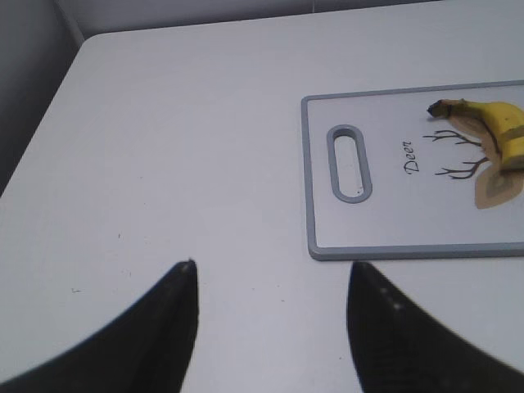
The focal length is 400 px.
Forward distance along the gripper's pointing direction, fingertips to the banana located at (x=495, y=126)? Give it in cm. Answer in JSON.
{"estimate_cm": 31.1}

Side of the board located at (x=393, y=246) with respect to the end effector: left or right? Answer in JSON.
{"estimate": "right"}

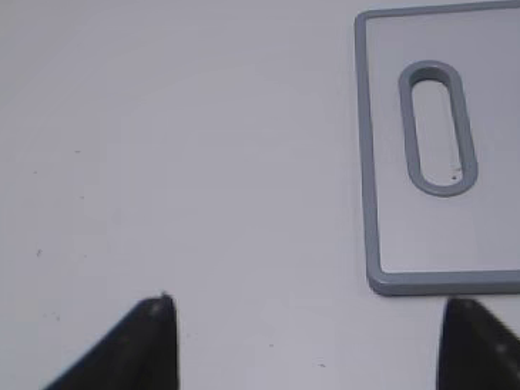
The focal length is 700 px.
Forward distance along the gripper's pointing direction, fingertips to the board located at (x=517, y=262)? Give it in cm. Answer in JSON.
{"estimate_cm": 22.4}

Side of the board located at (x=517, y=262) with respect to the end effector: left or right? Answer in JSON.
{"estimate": "right"}

